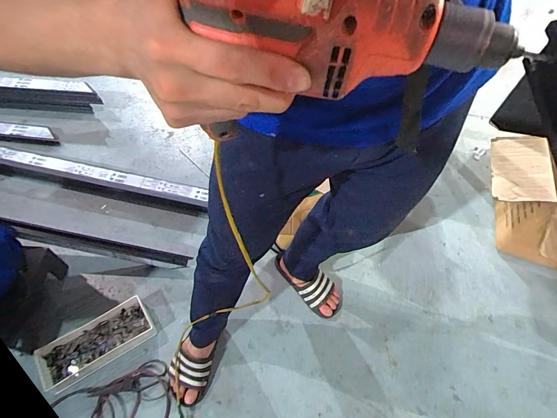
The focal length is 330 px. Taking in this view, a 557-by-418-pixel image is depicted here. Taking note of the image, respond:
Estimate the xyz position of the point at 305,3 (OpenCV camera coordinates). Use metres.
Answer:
(0.015, -0.114, 0.185)

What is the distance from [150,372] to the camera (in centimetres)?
96.2

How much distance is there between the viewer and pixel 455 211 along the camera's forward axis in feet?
4.385

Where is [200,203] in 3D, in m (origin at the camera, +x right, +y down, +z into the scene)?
(-0.292, -0.019, 1.245)

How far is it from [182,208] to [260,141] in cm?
83.9

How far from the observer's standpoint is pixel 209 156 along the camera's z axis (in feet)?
4.855

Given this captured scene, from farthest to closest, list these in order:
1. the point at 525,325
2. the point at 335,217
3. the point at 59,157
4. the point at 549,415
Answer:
the point at 59,157, the point at 525,325, the point at 549,415, the point at 335,217

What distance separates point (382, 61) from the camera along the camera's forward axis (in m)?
0.192

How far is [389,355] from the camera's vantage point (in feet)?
3.316

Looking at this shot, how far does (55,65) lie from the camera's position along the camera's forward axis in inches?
11.06

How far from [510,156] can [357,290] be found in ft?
2.258

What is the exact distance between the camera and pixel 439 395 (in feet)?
3.115

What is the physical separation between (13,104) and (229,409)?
1558mm

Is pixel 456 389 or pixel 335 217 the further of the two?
pixel 456 389

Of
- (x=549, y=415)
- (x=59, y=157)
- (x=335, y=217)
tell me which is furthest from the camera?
(x=59, y=157)

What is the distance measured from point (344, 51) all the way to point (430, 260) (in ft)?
3.812

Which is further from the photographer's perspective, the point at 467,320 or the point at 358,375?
the point at 467,320

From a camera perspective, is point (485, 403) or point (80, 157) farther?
point (80, 157)

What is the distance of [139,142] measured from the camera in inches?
59.71

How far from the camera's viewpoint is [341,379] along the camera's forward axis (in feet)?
3.183

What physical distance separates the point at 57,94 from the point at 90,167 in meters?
0.375

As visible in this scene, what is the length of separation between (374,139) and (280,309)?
773 mm

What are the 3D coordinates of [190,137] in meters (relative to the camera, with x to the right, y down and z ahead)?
(-0.417, -0.337, 1.570)
